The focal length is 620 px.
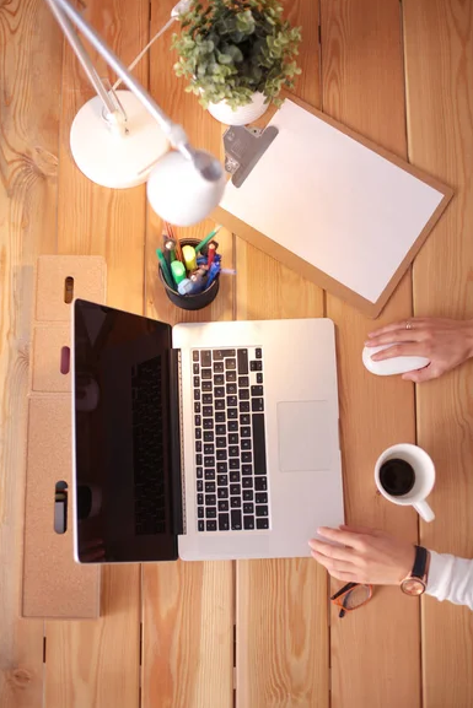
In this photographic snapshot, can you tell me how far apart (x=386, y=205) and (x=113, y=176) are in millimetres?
481

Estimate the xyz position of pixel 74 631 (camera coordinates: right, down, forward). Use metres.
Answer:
(-0.28, 0.47, 1.05)

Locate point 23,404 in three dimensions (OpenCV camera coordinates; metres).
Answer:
(-0.38, 0.09, 1.11)

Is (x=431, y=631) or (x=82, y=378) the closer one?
(x=82, y=378)

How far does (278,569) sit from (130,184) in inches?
27.2

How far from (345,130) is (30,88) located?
59 cm

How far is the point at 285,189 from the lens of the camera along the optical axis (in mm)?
1100

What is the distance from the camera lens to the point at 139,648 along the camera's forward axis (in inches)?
41.3

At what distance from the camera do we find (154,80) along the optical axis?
1142 mm

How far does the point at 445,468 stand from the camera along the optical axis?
107cm

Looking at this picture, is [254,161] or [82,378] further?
[254,161]

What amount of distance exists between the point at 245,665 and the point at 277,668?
0.05m

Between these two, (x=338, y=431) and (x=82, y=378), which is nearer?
(x=82, y=378)

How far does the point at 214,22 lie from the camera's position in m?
0.91

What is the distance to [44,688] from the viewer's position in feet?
3.45

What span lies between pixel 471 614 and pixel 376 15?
109cm

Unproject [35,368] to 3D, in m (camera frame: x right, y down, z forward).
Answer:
(-0.35, 0.03, 1.07)

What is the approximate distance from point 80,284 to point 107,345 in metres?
0.22

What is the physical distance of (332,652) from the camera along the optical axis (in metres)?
1.05

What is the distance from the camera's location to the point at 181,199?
0.73 metres

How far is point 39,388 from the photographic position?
1064 mm
